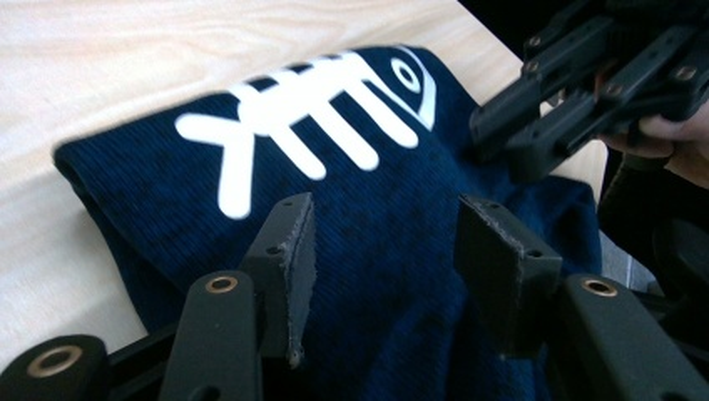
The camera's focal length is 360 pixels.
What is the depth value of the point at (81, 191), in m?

Somewhere near 0.109 m.

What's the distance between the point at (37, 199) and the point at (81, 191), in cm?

The distance is about 1.9 cm.

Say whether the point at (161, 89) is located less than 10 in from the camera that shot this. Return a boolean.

True

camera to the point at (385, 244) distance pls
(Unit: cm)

About 13.3 cm.

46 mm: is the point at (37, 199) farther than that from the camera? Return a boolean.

True

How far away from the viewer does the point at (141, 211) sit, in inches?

Looks like 4.0 in.

